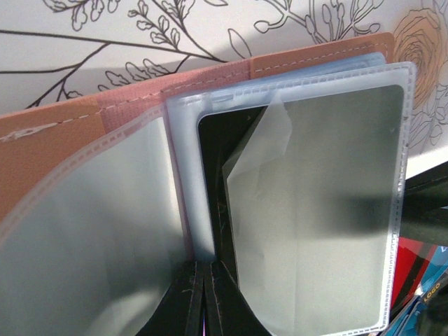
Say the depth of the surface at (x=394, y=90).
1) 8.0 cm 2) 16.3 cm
1
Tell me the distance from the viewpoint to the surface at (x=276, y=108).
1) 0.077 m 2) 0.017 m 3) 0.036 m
1
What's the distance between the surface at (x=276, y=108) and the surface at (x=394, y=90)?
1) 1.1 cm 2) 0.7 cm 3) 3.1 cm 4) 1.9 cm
3
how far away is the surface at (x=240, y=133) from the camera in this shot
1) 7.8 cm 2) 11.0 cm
1
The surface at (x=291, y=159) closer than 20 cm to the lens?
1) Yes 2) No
1
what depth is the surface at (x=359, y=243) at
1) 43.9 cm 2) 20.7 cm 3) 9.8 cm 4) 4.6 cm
3
